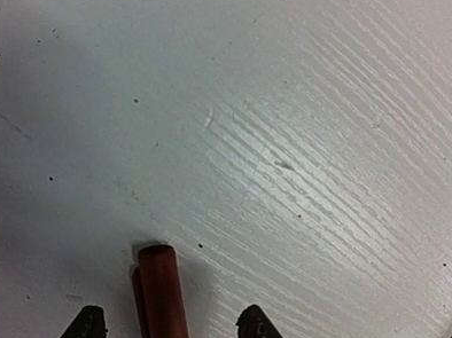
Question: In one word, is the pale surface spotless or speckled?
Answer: Speckled

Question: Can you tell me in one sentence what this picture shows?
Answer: A reddish-brown, rod-like object lies at the bottom of the view between two black gripper fingertips, over a whitish wood-grained surface dotted with dark specks.

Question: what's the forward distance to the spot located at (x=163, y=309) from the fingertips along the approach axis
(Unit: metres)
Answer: 0.009 m

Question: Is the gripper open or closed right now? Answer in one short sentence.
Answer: The gripper is open, with its two dark fingertips apart.

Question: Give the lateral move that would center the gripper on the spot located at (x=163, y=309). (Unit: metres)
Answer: left: 0.004 m

